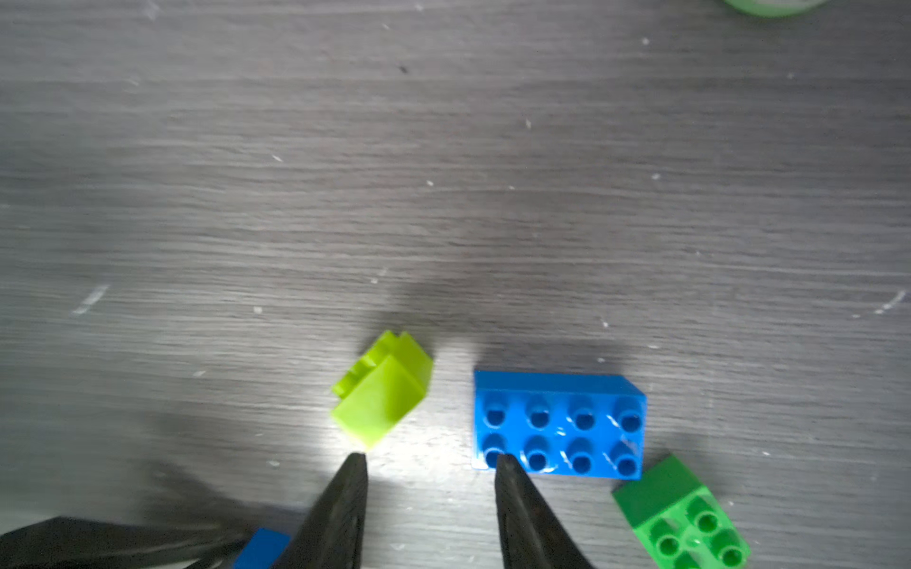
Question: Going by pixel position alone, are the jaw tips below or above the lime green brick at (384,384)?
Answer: Below.

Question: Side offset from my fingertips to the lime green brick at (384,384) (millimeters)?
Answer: Left 21 mm.

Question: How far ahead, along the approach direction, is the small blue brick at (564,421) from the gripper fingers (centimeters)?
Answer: 2.3 cm.

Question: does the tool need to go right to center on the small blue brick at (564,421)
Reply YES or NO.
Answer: YES.

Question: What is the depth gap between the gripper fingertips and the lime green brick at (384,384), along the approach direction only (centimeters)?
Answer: 2.7 cm.

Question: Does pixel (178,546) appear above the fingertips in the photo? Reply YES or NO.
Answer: NO.

